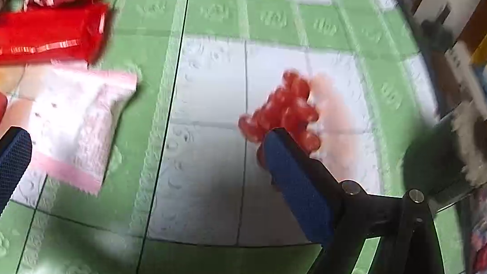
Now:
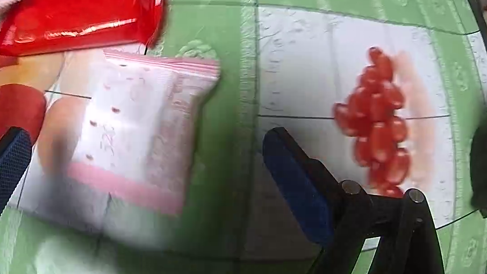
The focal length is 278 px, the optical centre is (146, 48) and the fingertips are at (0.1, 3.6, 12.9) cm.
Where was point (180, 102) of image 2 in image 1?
[103, 103]
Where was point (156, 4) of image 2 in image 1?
[99, 31]
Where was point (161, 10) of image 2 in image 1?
[102, 36]
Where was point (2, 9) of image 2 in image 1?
out of view
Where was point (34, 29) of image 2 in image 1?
[3, 45]
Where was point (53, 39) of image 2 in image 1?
[17, 54]
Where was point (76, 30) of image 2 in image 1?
[35, 48]
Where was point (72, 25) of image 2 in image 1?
[32, 44]
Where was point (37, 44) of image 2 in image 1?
[4, 57]
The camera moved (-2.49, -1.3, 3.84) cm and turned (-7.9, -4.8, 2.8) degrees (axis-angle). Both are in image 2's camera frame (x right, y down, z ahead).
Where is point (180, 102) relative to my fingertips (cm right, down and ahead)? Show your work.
Match in image 1: (103, 103)
Lens distortion: small
Without the rotation = (103, 103) rotated by (7.9, 4.8, -2.8) degrees = (129, 65)
Parallax in x = 129 - 180 = -51 px
Pixels from centre = 129 - 146 = -17 px
Depth = (focal length * move right - pixels from centre * move ahead) / parallax = (278 * (-2.49) - (-17) * 3.84) / (-51) = (-692.22 - (-65.28)) / (-51) = -626.94 / (-51) = 12.3 cm
Right of the camera = (x - centre x) * depth / focal length = (180 - 146) * 12.3 / 278 = 1.5 cm
Down from the camera = (y - centre y) * depth / focal length = (102 - 48) * 12.3 / 278 = 2.4 cm
Offset = (right, down, depth) - fingertips = (1.5, 2.4, 12.3) - (0.1, 3.6, 12.9) = (1.4, -1.2, -0.6) cm
Would closing now pinch that exact spot? maybe
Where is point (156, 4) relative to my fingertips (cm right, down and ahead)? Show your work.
Match in image 1: (99, 31)
Lens distortion: small
Without the rotation = (99, 31) rotated by (7.9, 4.8, -2.8) degrees = (120, -6)
Parallax in x = 120 - 156 = -36 px
Pixels from centre = 120 - 146 = -26 px
Depth = (focal length * move right - pixels from centre * move ahead) / parallax = (278 * (-2.49) - (-26) * 3.84) / (-36) = (-692.22 - (-99.84)) / (-36) = -592.38 / (-36) = 16.5 cm
Right of the camera = (x - centre x) * depth / focal length = (156 - 146) * 16.5 / 278 = 0.6 cm
Down from the camera = (y - centre y) * depth / focal length = (4 - 48) * 16.5 / 278 = -2.6 cm
Offset = (right, down, depth) - fingertips = (0.6, -2.6, 16.5) - (0.1, 3.6, 12.9) = (0.5, -6.2, 3.6) cm
Would closing now pinch that exact spot? no
